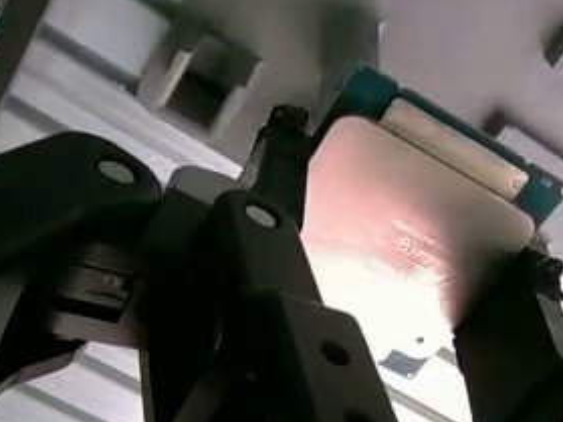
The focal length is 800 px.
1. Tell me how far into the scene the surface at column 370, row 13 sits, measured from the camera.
346 millimetres.
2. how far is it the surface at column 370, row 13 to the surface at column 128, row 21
106 millimetres.
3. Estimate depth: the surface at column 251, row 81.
339 millimetres.
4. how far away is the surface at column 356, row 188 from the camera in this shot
140 millimetres.
